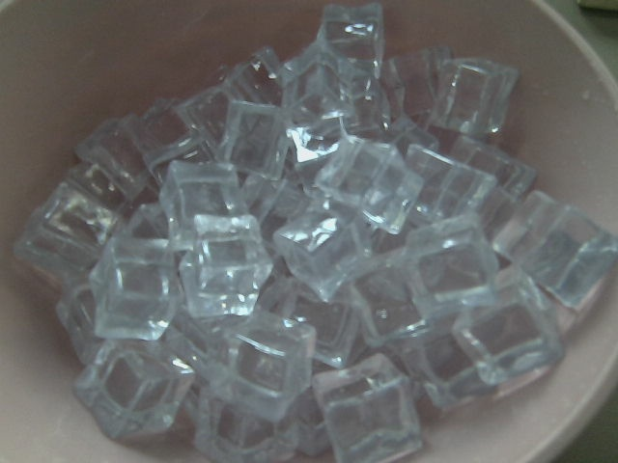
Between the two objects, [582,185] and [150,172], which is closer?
[582,185]

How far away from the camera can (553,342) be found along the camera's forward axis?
11.7 cm

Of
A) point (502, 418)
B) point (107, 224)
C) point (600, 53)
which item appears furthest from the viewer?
point (600, 53)

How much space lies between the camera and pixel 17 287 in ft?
0.505

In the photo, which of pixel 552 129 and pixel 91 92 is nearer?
pixel 552 129

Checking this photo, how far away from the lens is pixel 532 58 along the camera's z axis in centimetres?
15.1

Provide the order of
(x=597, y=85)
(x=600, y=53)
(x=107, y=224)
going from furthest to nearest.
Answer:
1. (x=600, y=53)
2. (x=107, y=224)
3. (x=597, y=85)

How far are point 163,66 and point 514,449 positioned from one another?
18.0cm

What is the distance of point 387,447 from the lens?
124 millimetres

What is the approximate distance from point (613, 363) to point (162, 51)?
184 millimetres

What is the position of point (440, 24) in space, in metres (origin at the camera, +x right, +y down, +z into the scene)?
(0.050, -0.080, 0.171)

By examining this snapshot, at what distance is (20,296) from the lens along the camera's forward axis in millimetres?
153

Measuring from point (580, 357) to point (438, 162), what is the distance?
7.4cm

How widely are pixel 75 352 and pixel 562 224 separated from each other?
15.8cm

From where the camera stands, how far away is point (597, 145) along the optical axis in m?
0.140

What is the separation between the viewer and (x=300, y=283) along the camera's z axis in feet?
0.496

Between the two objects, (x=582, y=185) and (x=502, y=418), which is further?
(x=582, y=185)

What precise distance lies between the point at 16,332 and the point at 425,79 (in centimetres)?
17.1

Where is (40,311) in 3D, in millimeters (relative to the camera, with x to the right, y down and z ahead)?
(-93, 27, 155)

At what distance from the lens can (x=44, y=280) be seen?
0.160 metres

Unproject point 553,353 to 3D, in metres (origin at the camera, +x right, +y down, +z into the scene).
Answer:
(0.063, 0.031, 0.116)

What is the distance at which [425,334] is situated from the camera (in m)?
0.134

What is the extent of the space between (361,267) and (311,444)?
0.182ft
